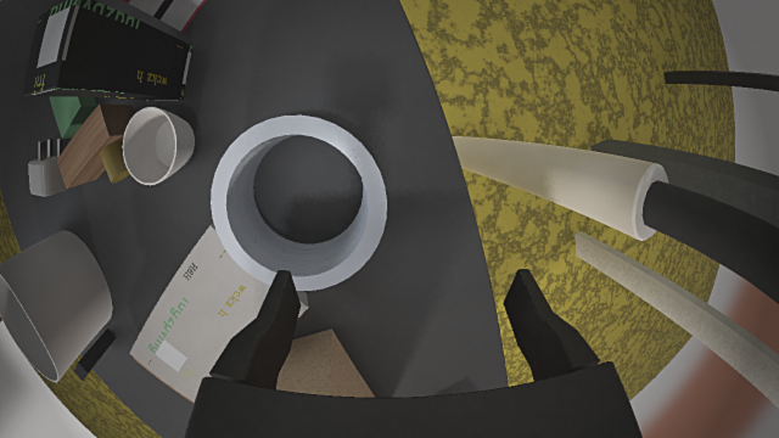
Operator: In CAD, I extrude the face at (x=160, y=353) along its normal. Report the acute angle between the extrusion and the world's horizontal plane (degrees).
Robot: 76 deg
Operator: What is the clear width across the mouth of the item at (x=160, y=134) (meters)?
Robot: 0.05 metres
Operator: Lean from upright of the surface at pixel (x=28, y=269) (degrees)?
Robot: 1 deg
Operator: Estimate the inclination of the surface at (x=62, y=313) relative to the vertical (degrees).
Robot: 1 deg
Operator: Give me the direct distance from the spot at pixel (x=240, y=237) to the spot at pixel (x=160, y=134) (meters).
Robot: 0.11 metres
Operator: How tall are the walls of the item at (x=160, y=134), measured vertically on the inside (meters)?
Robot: 0.03 metres
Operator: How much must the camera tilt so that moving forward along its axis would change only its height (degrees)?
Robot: 19 deg
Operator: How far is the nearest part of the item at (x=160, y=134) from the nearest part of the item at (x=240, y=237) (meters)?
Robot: 0.04 metres
